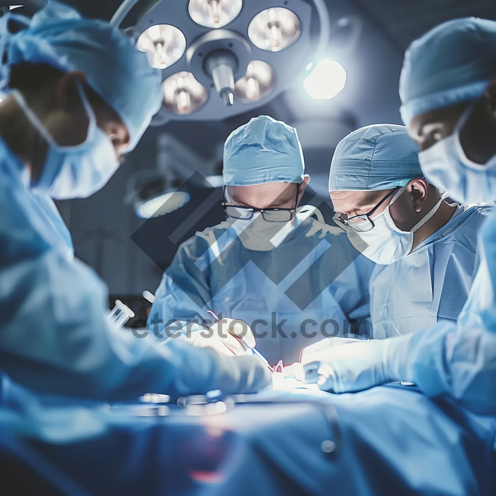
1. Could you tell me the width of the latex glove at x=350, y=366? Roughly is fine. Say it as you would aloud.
eight centimetres
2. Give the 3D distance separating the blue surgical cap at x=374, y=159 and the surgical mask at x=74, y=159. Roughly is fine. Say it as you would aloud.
sixty-seven centimetres
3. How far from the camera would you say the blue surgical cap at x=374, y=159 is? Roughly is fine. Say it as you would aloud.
one hundred forty-four centimetres
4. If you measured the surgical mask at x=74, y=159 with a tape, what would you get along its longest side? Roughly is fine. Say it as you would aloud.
twenty centimetres
